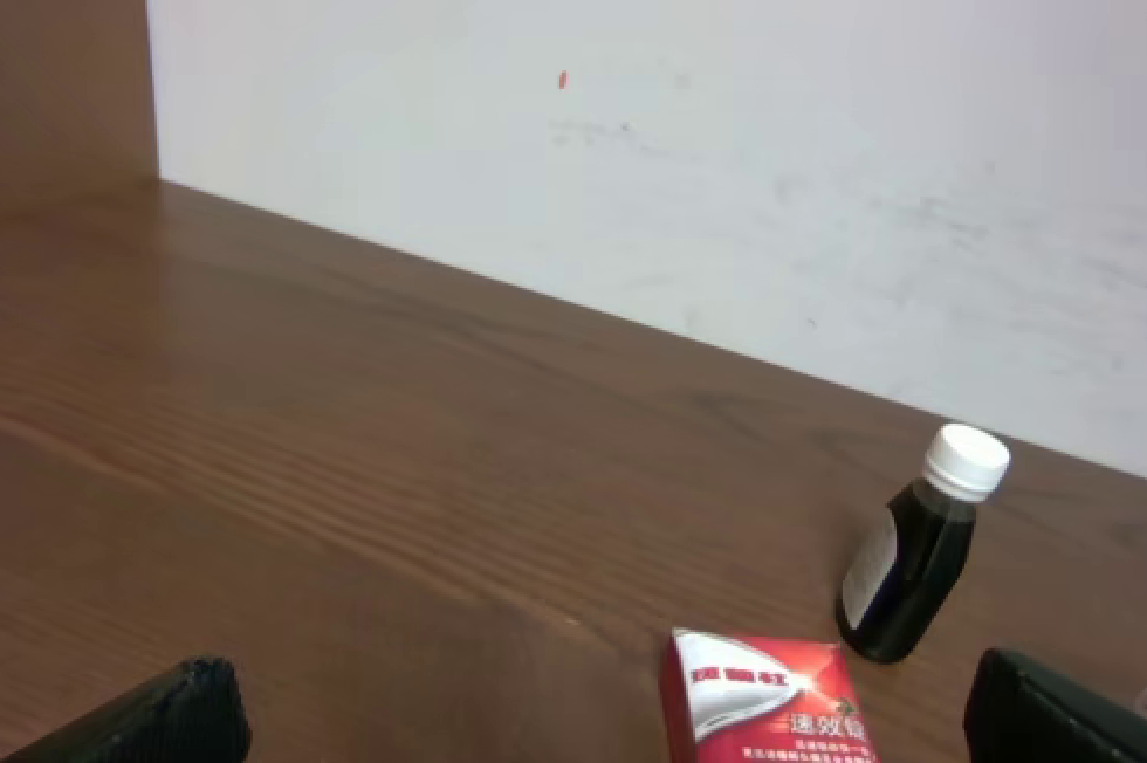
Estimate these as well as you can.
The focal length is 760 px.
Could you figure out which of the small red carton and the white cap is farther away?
The white cap.
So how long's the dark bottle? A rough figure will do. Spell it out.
Eleven centimetres.
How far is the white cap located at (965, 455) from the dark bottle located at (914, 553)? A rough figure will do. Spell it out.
Five centimetres.
